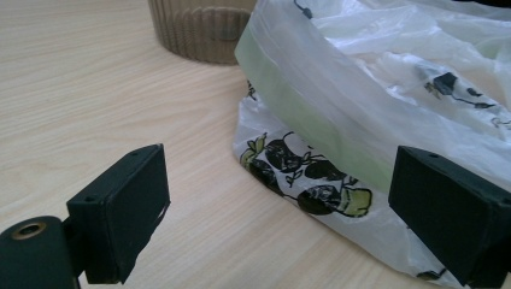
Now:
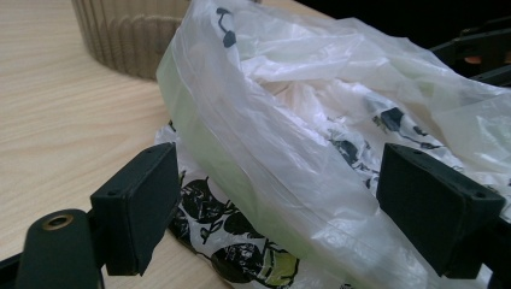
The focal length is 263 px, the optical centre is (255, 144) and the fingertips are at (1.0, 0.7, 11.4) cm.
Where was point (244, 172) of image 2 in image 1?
[330, 120]
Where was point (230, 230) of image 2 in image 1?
[310, 176]
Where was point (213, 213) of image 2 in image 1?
[294, 165]
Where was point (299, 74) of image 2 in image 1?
[352, 48]
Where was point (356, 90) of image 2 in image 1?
[407, 60]
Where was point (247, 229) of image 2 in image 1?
[325, 174]
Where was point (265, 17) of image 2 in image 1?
out of view
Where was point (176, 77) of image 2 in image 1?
[258, 54]
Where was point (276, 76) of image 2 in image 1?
[336, 49]
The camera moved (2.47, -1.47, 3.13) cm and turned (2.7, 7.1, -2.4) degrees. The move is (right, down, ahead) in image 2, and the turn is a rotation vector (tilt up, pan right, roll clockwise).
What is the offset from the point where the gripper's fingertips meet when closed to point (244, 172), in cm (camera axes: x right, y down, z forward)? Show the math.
Same point in image 1: (330, 120)
Lens distortion: small
Without the rotation = (330, 120) rotated by (-2.7, -7.1, 2.4) degrees = (296, 135)
Disparity in x = 296 - 244 = 52 px
Pixels from centre = 296 - 255 = 41 px
Depth = (focal length * move right - pixels from centre * move ahead) / disparity = (263 * 2.47 - 41 * 3.13) / 52 = (649.61 - 128.33) / 52 = 521.28 / 52 = 10.0 cm
Right of the camera = (x - centre x) * depth / focal length = (244 - 255) * 10.0 / 263 = -0.4 cm
Down from the camera = (y - centre y) * depth / focal length = (172 - 144) * 10.0 / 263 = 1.1 cm
Offset = (right, down, depth) - fingertips = (-0.4, 1.1, 10.0) - (1.0, 0.7, 11.4) = (-1.4, 0.4, -1.4) cm
Would closing now pinch that exact spot? yes
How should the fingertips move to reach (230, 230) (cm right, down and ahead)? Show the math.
Same point in image 1: (310, 176)
Lens distortion: small
Without the rotation = (310, 176) rotated by (-2.7, -7.1, 2.4) degrees = (275, 190)
Disparity in x = 275 - 230 = 45 px
Pixels from centre = 275 - 255 = 20 px
Depth = (focal length * move right - pixels from centre * move ahead) / disparity = (263 * 2.47 - 20 * 3.13) / 45 = (649.61 - 62.6) / 45 = 587.01 / 45 = 13.0 cm
Right of the camera = (x - centre x) * depth / focal length = (230 - 255) * 13.0 / 263 = -1.2 cm
Down from the camera = (y - centre y) * depth / focal length = (230 - 144) * 13.0 / 263 = 4.3 cm
Offset = (right, down, depth) - fingertips = (-1.2, 4.3, 13.0) - (1.0, 0.7, 11.4) = (-2.2, 3.6, 1.6) cm
Would closing now pinch that exact spot? no
